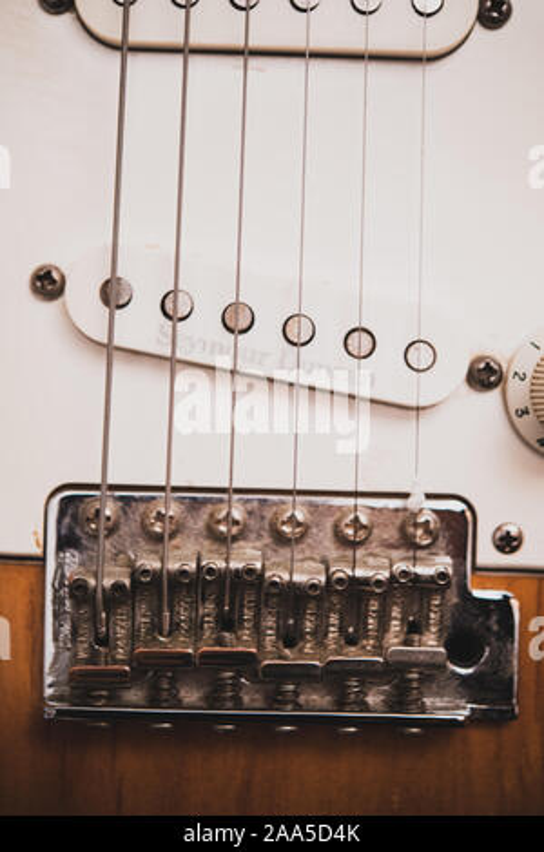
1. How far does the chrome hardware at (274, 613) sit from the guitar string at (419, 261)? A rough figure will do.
Roughly 66 mm
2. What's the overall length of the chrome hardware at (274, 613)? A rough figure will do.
Roughly 80 mm
